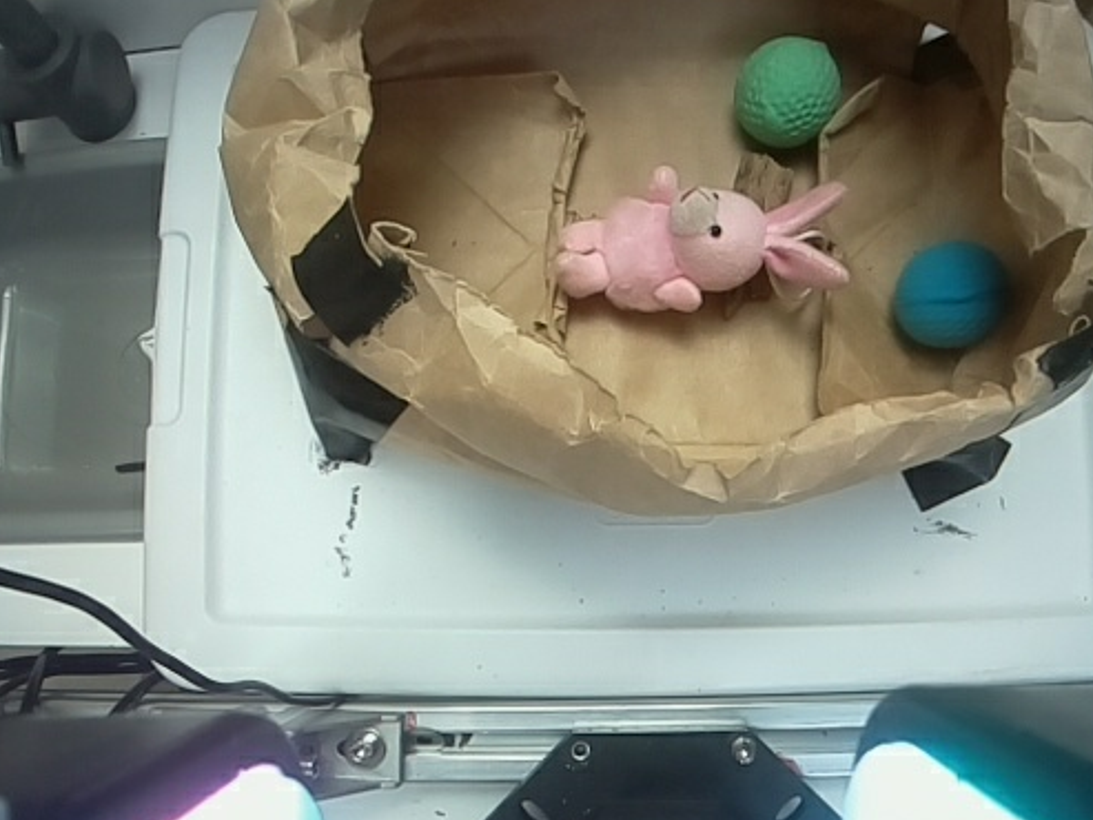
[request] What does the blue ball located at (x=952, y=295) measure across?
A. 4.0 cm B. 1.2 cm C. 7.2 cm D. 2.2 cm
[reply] A. 4.0 cm
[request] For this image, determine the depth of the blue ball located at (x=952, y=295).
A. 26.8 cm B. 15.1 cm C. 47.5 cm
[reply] A. 26.8 cm
